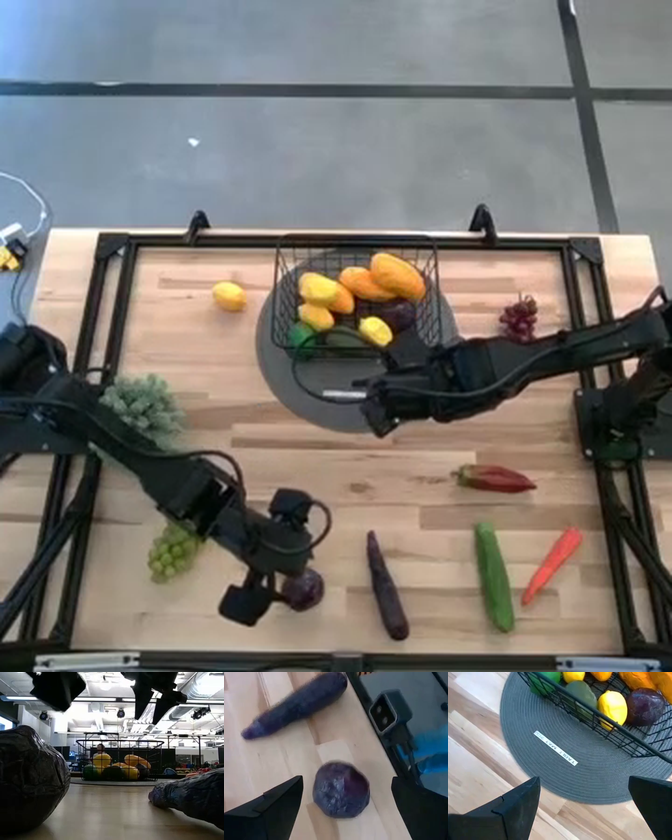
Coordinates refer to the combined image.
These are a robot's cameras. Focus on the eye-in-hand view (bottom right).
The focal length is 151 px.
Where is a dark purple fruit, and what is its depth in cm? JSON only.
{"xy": [645, 706], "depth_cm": 24.0}
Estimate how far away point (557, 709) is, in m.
0.29
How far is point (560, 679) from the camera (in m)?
0.30
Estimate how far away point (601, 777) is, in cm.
27.0
